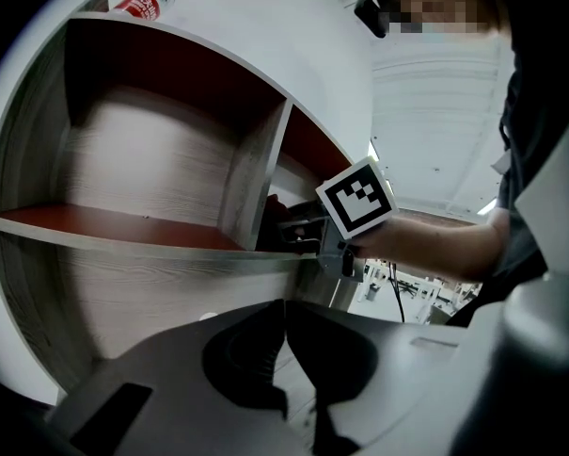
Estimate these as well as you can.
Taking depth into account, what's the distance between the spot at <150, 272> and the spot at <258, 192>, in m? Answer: Around 0.240 meters, point to point.
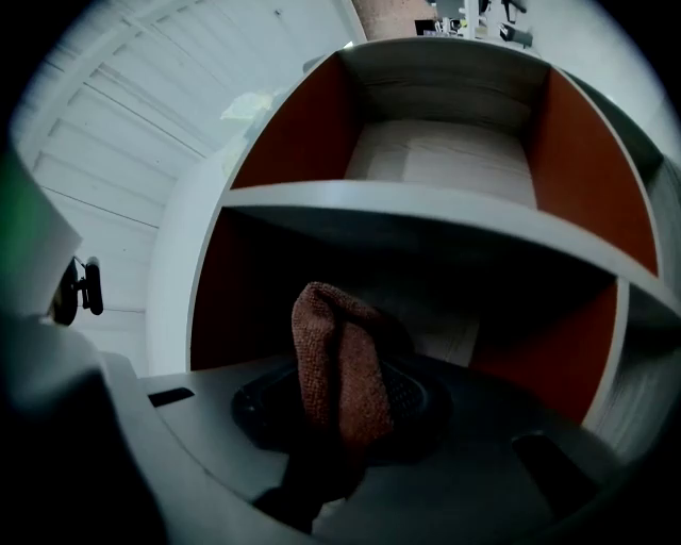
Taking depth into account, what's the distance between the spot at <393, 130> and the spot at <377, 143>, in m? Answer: Around 0.038 meters, point to point.
